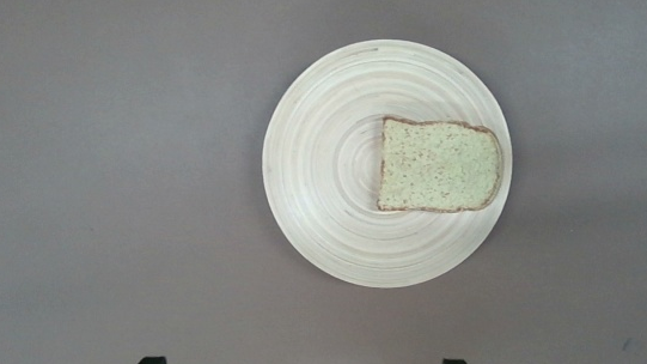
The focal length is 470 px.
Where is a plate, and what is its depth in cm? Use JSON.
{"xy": [323, 133], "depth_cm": 58.8}
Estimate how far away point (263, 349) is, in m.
0.662
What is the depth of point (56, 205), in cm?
64.4
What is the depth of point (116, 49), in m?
0.602
